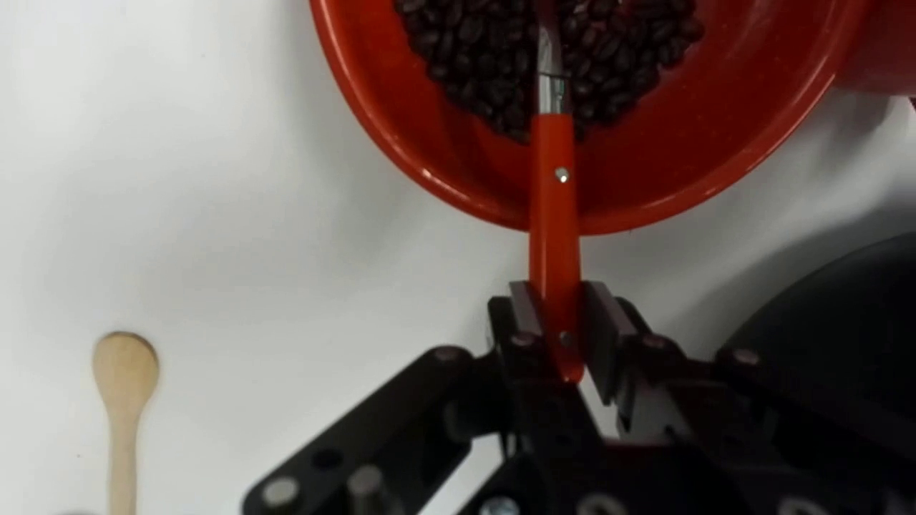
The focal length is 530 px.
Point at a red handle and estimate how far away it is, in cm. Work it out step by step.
Position in the image: (554, 265)
Edges: (529, 248), (578, 247)
Apparent size = √((578 - 529)² + (248 - 247)²) = 49 px
Real size ≈ 1.5 cm
Depth = focal length × real size / apparent size = 530 × 1.5 / 49 = 16.2 cm
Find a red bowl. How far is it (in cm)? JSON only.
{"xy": [726, 106], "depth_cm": 17.4}
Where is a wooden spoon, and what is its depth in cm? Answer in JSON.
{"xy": [125, 363], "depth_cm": 25.1}
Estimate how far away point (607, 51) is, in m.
0.18
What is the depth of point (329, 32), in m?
0.15
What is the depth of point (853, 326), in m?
0.20
